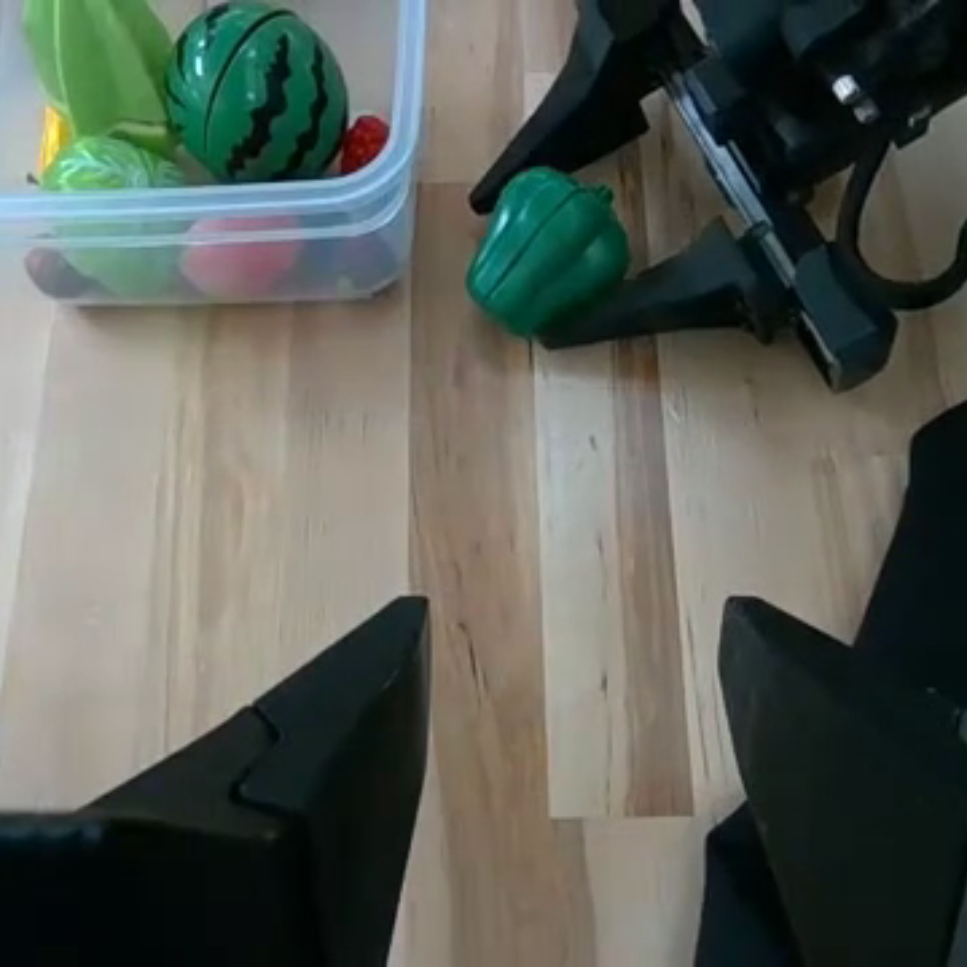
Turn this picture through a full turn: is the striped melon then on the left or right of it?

left

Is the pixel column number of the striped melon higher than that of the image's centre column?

no

